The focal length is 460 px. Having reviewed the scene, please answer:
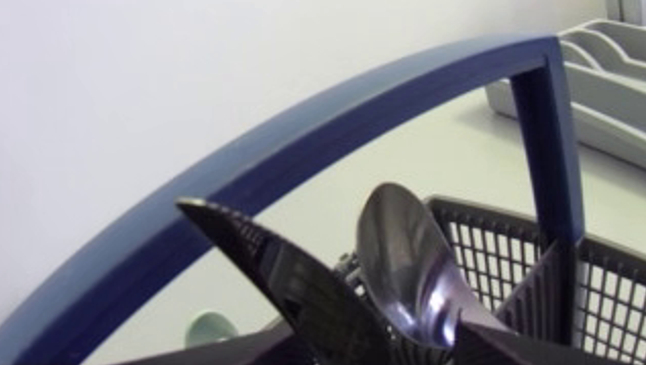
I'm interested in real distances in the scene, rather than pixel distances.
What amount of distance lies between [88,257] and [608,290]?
0.203 meters

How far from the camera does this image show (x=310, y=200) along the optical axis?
1.669 feet

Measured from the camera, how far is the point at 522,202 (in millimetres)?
383

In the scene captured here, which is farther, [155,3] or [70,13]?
[155,3]

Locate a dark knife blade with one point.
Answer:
(284, 282)

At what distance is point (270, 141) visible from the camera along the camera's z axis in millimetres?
81

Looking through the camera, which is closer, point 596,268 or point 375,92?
point 375,92

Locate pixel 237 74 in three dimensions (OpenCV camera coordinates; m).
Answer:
(-0.124, -0.154, 0.641)

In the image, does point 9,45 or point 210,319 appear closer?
point 210,319

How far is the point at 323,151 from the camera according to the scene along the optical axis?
3.21 inches

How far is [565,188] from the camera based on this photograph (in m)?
0.151

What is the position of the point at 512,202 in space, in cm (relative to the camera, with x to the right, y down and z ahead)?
(16.9, 1.7, 38.8)

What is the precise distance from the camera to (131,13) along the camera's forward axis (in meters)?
0.543

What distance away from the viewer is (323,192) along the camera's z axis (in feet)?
1.701

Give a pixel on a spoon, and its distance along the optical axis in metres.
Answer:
[412, 266], 0.124 metres

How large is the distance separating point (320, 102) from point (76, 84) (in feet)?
1.821

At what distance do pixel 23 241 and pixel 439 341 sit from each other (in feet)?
1.972

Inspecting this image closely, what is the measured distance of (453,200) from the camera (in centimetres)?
21.6

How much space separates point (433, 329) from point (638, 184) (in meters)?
0.333
